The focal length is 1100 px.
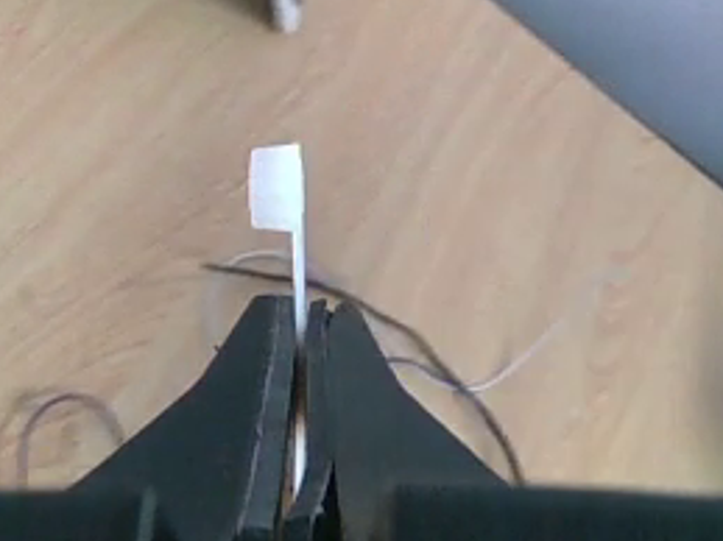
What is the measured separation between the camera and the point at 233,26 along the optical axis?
0.563 metres

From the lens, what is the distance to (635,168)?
0.718 m

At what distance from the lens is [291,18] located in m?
0.574

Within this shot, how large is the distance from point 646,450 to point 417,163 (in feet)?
0.625

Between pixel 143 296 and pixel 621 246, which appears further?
pixel 621 246

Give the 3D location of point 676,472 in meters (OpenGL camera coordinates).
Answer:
(0.163, -0.104, -0.583)

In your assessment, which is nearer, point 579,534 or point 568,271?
point 579,534

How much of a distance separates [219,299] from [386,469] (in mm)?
386

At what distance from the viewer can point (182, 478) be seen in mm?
85

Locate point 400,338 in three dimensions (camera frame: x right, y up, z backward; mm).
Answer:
(18, -31, -517)

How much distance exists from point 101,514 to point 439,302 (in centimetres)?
51.3

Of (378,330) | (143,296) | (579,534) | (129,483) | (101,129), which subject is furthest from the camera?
(378,330)

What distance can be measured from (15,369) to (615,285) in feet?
1.197

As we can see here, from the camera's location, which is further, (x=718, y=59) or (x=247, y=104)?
(x=718, y=59)

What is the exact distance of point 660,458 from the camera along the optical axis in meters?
0.581

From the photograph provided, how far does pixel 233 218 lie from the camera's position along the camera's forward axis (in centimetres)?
49.6

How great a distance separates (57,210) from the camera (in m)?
0.442

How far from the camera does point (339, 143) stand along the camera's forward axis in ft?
1.851

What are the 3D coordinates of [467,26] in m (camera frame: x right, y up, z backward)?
(0.067, 0.156, -0.693)

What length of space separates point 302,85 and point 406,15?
0.121 meters

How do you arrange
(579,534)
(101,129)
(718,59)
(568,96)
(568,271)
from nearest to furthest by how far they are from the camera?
(579,534) → (101,129) → (568,271) → (568,96) → (718,59)

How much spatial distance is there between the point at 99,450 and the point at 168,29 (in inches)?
9.03

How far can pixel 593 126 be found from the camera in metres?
0.716
